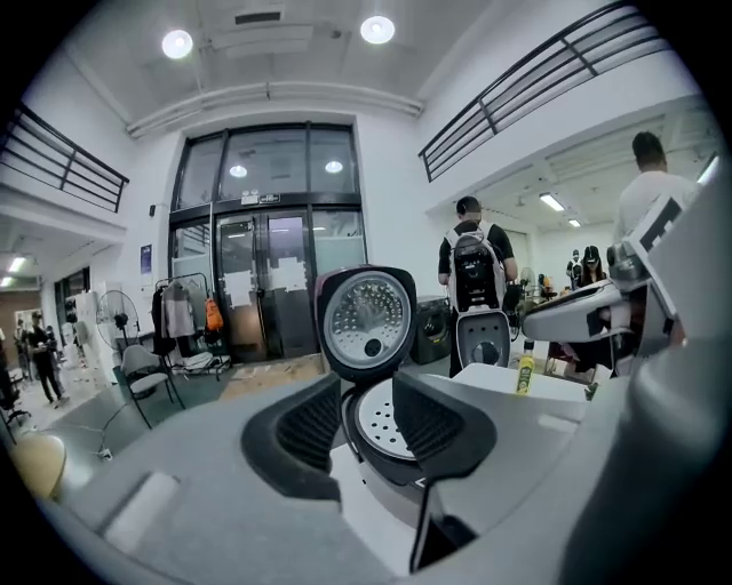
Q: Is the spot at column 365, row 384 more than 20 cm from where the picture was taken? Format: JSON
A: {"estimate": true}
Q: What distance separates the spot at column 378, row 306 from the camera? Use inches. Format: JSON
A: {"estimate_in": 15.9}
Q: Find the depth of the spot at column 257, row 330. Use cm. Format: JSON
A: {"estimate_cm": 249.4}
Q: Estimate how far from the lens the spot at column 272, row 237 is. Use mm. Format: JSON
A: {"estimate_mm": 2532}
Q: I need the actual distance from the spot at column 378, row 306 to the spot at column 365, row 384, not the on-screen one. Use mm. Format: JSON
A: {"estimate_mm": 189}
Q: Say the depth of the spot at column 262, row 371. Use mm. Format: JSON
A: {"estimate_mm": 2142}
